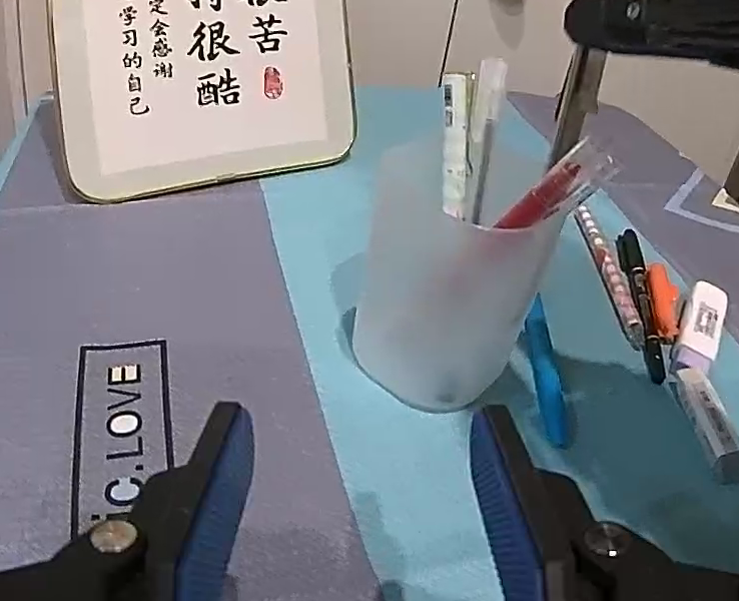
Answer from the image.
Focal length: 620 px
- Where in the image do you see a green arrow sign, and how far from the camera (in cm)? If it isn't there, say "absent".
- absent
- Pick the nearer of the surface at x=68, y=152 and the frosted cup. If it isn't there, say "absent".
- the frosted cup
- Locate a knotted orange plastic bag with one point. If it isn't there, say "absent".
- absent
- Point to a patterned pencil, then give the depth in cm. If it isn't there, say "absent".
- x=613, y=276, 34.1 centimeters
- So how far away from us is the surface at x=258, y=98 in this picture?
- 36.3 centimeters
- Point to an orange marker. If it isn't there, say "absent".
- x=664, y=302
